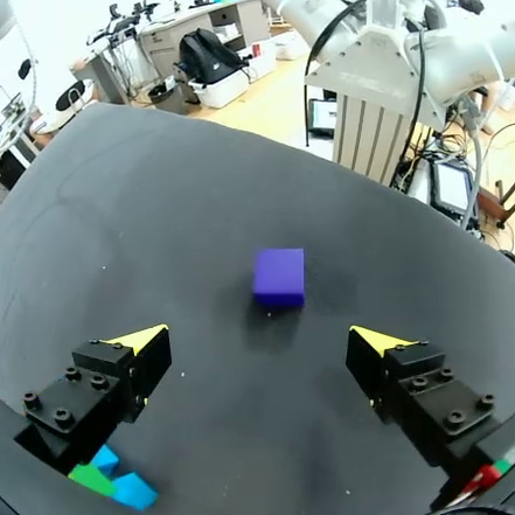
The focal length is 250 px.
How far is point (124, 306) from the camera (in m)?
0.187
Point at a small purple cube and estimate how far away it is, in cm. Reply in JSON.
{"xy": [278, 266], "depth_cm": 15.0}
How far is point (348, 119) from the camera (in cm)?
45.9
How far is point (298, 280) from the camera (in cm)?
14.4
